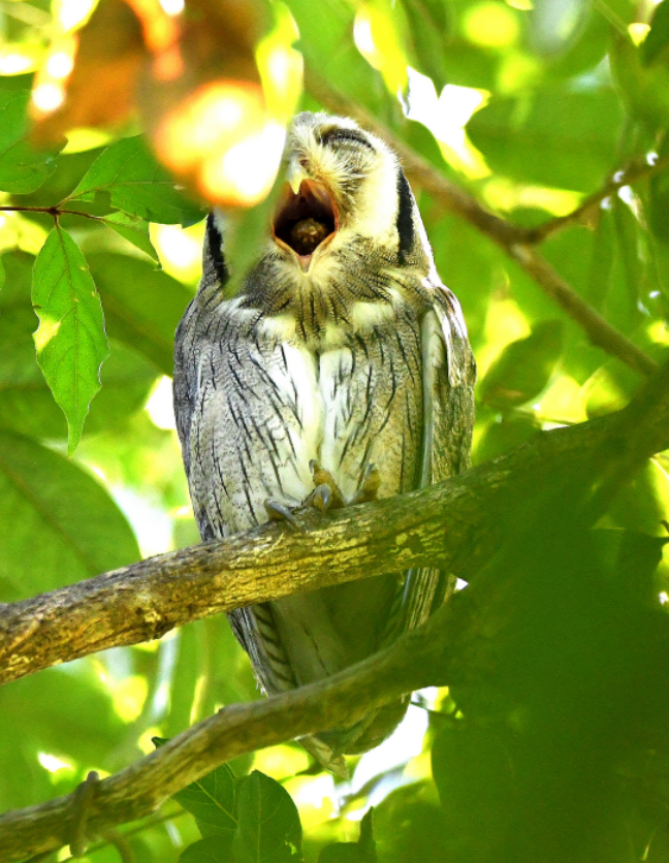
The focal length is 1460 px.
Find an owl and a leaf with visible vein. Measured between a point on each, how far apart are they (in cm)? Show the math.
Owl: at (324, 396), depth ≈ 58.1 cm
Leaf with visible vein: at (67, 327), depth ≈ 43.5 cm
Difference across the image ≈ 7.8 cm
Depth difference = 58.1 - 43.5 = 14.6 cm
Total distance = √(difference across the image² + depth difference²) = √(7.8² + 14.6²) = 16.6 cm
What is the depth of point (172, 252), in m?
0.784
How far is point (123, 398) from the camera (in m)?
0.613
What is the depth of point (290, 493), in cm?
57.3
